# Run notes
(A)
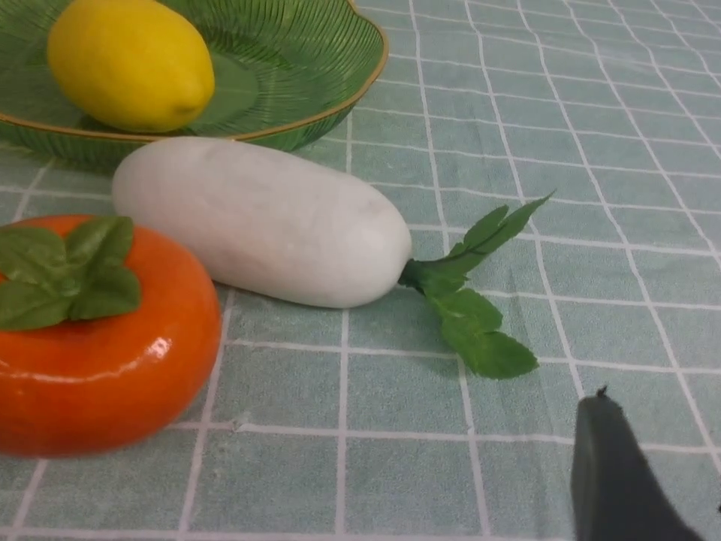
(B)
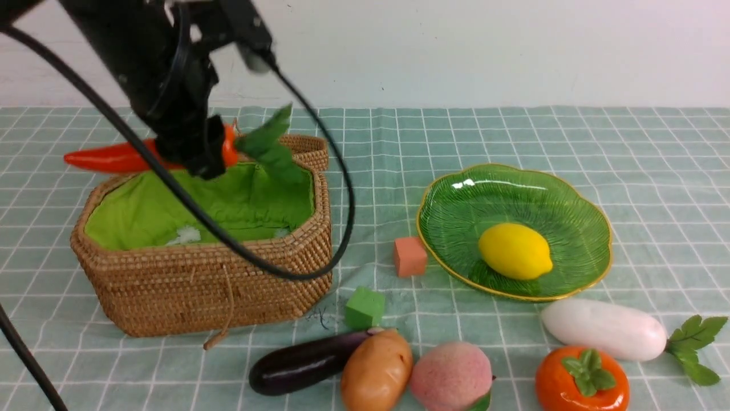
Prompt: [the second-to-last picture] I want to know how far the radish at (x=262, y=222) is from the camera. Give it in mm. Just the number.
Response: 258

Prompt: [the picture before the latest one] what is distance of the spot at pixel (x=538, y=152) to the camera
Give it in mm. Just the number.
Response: 407

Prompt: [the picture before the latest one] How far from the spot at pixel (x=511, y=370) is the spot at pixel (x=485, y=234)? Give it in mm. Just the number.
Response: 57

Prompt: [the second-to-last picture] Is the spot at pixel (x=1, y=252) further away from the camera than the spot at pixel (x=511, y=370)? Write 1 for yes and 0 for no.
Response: 0

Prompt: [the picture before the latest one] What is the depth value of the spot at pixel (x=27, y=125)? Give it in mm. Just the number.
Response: 300

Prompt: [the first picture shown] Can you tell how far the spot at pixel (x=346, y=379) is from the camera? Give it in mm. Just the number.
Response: 262

